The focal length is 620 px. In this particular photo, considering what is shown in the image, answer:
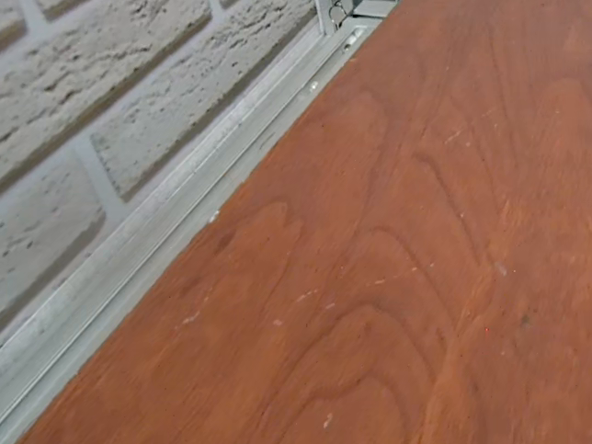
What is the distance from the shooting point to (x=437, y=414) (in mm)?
198

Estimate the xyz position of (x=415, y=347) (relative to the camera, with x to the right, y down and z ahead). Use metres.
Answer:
(0.045, 0.043, 0.221)

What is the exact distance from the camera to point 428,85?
355 mm

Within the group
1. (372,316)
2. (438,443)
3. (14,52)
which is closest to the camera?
(438,443)

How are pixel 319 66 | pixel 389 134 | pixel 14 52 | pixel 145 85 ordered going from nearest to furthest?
pixel 14 52 → pixel 389 134 → pixel 145 85 → pixel 319 66

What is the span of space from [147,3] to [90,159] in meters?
0.082

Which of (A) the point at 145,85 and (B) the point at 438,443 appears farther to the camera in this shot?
(A) the point at 145,85

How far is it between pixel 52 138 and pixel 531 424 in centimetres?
24.6

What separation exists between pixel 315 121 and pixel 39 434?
0.192 meters

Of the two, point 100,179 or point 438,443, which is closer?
point 438,443

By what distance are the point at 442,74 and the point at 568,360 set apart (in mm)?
206

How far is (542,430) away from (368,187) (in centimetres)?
14.7

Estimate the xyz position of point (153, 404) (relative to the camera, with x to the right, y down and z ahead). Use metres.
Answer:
(-0.046, 0.061, 0.235)

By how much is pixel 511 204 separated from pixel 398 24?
19.6 cm

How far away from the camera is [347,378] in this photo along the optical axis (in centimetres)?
21.9

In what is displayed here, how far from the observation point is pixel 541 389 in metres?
0.192

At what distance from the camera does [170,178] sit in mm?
392

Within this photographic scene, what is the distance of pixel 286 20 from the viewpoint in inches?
18.32

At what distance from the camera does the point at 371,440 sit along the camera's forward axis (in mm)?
198

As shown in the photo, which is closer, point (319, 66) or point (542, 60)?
point (542, 60)

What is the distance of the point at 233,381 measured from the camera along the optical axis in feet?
0.764

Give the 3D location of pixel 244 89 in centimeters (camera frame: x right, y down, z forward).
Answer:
(-2.7, -8.0, 43.8)

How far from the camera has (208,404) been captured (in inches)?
8.99
